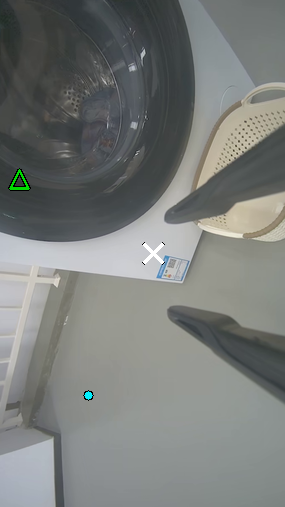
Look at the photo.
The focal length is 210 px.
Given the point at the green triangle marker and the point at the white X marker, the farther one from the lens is the point at the white X marker.
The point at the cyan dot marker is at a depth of 91.5 centimeters.
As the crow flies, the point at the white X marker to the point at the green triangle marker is 32.0 centimeters.
